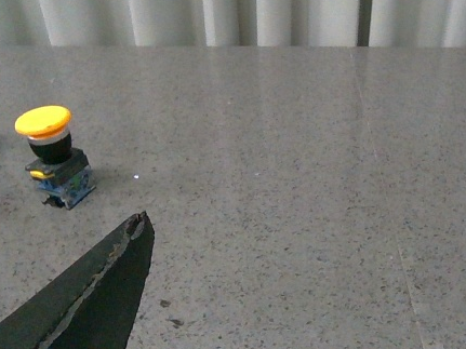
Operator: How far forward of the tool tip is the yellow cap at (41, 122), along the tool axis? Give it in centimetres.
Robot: Roughly 19.7 cm.
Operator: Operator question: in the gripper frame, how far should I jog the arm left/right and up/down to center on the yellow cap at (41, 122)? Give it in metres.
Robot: Left by 0.182 m, down by 0.085 m.
